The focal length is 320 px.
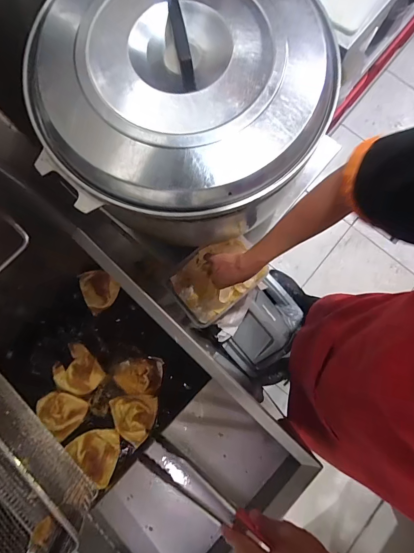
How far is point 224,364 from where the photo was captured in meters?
0.978

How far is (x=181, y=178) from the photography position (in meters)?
0.463

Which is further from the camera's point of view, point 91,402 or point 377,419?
point 91,402

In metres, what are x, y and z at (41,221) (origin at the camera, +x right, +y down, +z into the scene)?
(-0.340, -0.112, 0.665)

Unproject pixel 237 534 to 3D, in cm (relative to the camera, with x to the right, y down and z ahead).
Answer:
(3.7, 31.6, 38.6)

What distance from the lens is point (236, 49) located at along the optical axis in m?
0.476

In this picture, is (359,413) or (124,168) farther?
(124,168)

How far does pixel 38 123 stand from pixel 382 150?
0.478m

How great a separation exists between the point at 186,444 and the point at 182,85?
24.55 inches

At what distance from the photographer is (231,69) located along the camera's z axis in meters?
0.471

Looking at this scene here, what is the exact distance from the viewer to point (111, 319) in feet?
2.392

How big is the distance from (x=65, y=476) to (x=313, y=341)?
1.496 feet

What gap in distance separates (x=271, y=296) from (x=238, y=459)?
523 millimetres

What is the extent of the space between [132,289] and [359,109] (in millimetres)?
1525

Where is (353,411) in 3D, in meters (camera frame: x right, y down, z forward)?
(0.178, 0.164, 0.377)

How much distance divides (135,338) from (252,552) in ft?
1.494

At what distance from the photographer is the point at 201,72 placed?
0.484 metres

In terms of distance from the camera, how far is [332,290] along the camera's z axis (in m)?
1.439

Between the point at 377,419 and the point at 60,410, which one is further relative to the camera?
the point at 60,410

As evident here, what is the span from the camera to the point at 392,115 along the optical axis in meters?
1.548

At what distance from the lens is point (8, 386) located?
52.0 centimetres

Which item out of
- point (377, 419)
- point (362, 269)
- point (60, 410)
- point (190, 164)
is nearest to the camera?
point (377, 419)

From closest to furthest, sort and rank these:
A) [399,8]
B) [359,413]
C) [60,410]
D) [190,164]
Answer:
[359,413], [190,164], [60,410], [399,8]
